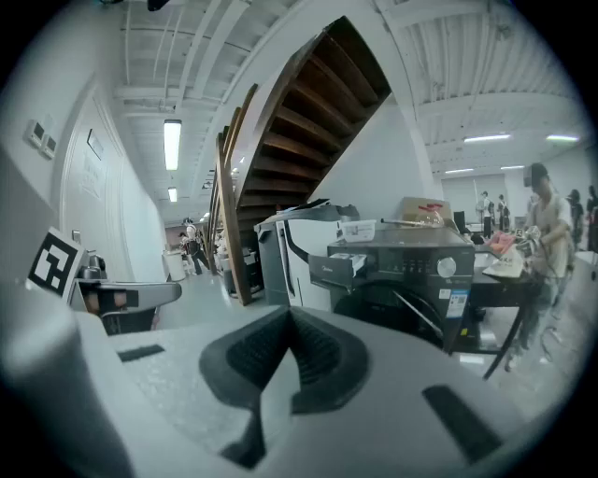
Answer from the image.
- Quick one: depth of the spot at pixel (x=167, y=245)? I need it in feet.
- 11.7 feet from the camera.
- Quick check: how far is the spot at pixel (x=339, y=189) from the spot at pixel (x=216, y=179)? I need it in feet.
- They're about 5.8 feet apart.
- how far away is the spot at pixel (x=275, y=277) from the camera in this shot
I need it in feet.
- Approximately 3.6 feet.
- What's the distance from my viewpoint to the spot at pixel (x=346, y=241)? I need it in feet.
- Close to 2.2 feet.
